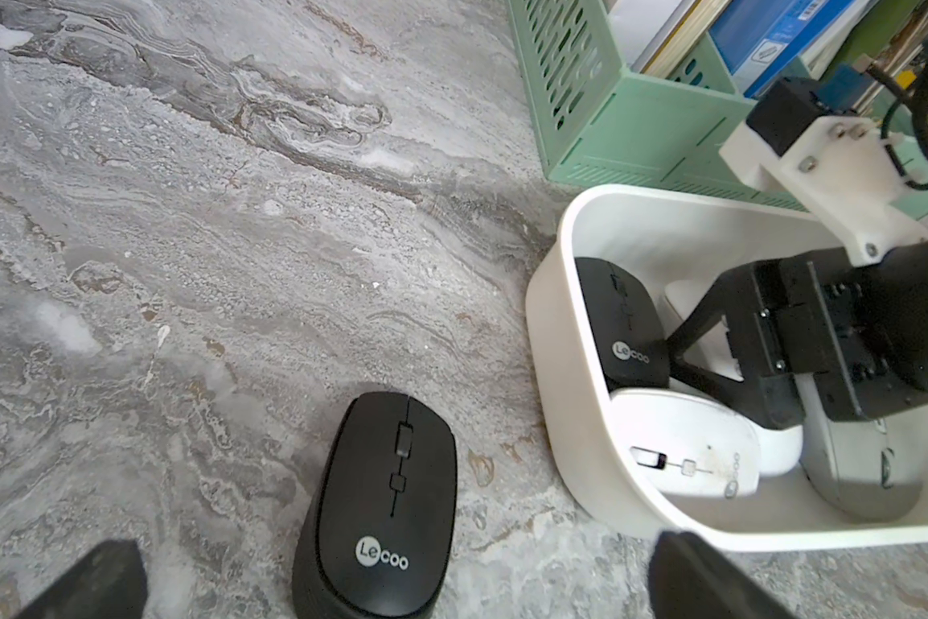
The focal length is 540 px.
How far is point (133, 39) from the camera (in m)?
0.330
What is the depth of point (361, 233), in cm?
30.4
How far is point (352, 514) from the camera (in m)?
0.204
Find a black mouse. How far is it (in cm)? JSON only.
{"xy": [375, 543], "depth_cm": 20.0}
